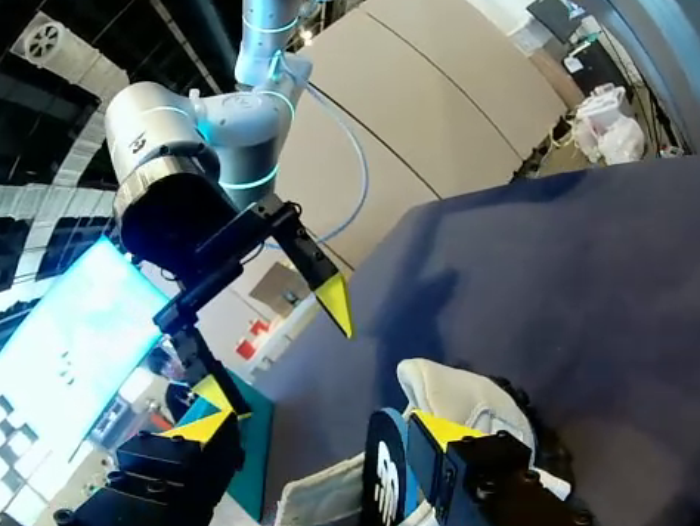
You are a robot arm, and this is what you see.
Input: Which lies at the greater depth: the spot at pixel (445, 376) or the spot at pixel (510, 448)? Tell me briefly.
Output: I'd go with the spot at pixel (445, 376).
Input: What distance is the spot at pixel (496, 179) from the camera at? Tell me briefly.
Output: Approximately 223.3 cm.
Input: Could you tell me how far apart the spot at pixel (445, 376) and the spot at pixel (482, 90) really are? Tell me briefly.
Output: I get 260.6 cm.
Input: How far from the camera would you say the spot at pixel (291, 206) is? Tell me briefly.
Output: I'd say 20.7 cm.
